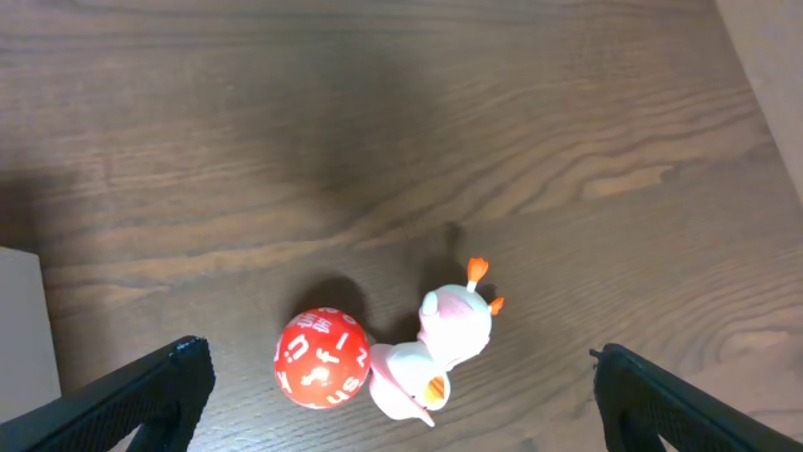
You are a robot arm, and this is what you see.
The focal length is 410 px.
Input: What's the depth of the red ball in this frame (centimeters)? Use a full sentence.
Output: The depth at the red ball is 24.6cm.
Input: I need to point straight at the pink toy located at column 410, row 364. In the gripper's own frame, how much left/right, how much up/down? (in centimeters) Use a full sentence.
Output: To center the pink toy located at column 410, row 364 on the tool axis, the gripper moves 0.8cm to the right and 13.0cm down.
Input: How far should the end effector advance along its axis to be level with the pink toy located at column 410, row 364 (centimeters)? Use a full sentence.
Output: Counting only the direction the gripper points, the pink toy located at column 410, row 364 is ahead of the jaw tips by 14.0cm.
